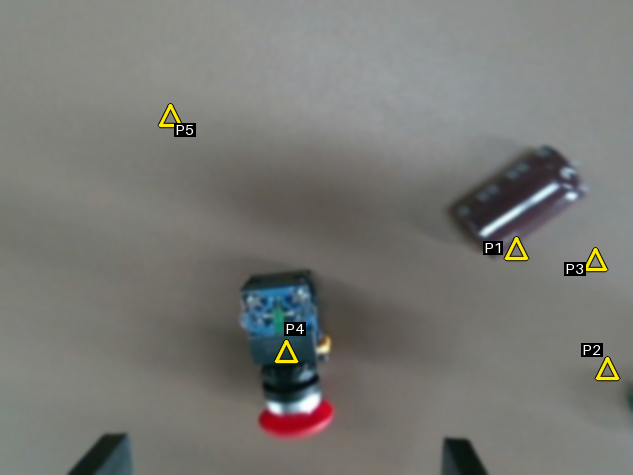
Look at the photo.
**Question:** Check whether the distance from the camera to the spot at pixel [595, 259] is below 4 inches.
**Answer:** No.

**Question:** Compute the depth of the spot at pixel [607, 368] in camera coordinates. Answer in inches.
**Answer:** 10.9 inches.

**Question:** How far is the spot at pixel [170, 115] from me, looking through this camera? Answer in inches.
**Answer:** 10.3 inches.

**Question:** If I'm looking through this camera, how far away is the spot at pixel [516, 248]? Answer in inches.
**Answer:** 10.4 inches.

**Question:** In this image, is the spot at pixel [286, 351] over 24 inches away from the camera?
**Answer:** No.

